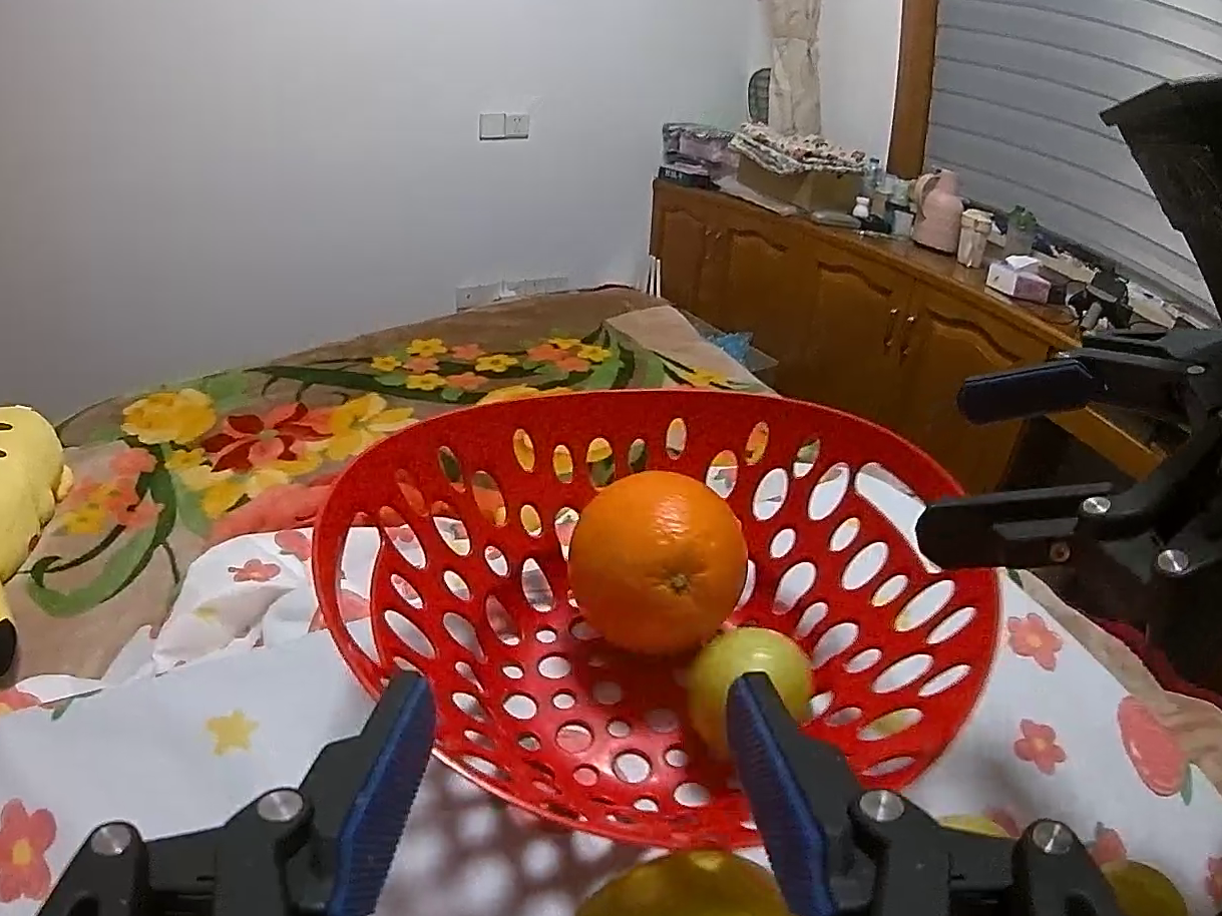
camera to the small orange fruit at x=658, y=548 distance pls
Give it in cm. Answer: Close to 22.8 cm.
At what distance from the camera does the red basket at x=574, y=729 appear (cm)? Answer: Roughly 24.7 cm from the viewpoint.
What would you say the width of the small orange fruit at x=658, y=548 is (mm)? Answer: It measures about 71 mm.
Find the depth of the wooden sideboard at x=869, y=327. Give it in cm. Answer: I'd say 140.0 cm.
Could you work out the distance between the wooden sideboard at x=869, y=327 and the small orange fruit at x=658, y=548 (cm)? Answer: approx 146.2 cm
